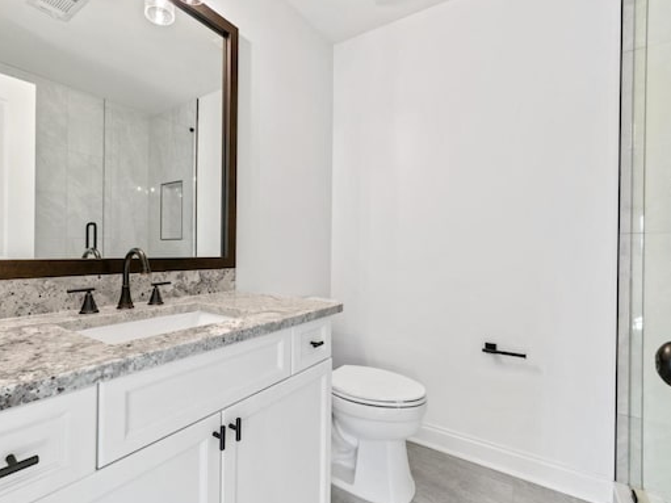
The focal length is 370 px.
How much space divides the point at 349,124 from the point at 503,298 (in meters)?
1.33

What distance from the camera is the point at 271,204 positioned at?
187cm

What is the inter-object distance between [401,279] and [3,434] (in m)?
1.86

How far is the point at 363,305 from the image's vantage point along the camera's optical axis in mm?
2273

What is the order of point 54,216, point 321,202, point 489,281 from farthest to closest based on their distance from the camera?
point 321,202, point 489,281, point 54,216

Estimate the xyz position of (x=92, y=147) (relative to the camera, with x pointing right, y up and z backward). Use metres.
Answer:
(-0.79, 0.34, -1.11)

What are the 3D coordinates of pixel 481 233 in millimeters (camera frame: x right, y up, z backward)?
(726, 95, -1934)

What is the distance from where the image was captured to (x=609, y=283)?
1686 millimetres

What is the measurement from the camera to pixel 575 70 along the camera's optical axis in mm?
1734

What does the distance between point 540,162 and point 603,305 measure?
2.25ft

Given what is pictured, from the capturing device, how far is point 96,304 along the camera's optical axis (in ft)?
3.68

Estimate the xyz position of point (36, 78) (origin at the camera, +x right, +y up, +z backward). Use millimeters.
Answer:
(-879, 509, -989)

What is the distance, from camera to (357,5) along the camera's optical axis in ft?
6.61

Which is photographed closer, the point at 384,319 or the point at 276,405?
the point at 276,405

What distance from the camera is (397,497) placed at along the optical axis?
1.60 metres

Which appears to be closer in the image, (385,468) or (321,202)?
(385,468)

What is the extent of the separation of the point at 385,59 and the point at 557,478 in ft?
7.59

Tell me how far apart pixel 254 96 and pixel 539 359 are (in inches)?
72.4

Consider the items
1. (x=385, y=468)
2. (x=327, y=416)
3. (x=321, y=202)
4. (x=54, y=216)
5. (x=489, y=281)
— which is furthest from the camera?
(x=321, y=202)

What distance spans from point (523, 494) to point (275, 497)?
126 centimetres

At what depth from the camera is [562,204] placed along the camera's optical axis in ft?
5.78

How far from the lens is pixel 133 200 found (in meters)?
1.25

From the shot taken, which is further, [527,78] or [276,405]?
[527,78]
